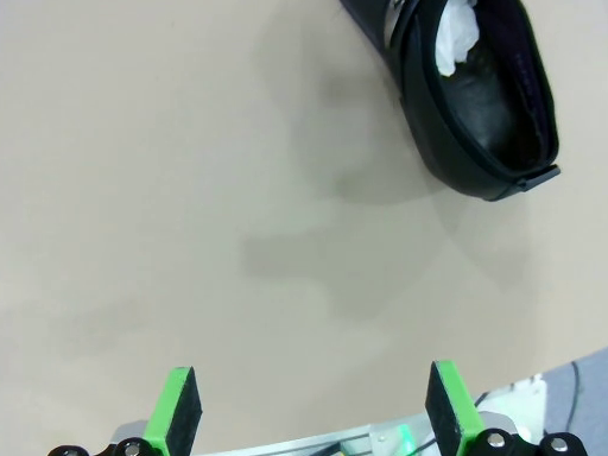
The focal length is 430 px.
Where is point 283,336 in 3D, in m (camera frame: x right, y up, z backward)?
(-0.016, -0.080, -0.312)

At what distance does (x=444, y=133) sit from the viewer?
21.6 cm

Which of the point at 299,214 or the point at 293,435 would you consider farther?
the point at 293,435

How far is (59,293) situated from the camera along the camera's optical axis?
0.982 feet

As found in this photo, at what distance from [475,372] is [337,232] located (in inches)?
6.68

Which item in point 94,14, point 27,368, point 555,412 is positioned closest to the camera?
point 94,14

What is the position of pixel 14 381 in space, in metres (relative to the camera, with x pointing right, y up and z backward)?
(-0.266, -0.137, -0.315)

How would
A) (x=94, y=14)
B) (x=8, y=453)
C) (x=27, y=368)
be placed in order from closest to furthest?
(x=94, y=14) < (x=27, y=368) < (x=8, y=453)

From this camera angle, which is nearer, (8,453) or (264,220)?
(264,220)

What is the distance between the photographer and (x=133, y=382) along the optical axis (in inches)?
12.49

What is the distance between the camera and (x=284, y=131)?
28.1 cm

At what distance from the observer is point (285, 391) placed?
32.3cm

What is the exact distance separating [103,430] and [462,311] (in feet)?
1.06

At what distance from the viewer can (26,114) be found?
0.884ft

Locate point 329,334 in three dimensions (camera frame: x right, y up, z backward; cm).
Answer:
(1.9, -7.9, -31.3)

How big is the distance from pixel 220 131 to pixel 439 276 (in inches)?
7.37

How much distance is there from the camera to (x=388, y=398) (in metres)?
0.33

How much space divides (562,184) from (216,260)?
0.882 ft

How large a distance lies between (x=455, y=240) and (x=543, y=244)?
0.257 ft

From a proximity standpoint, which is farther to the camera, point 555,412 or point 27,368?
point 555,412

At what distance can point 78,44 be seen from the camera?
0.26 meters

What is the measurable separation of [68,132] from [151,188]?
3.05 inches

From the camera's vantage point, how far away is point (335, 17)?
0.873 feet
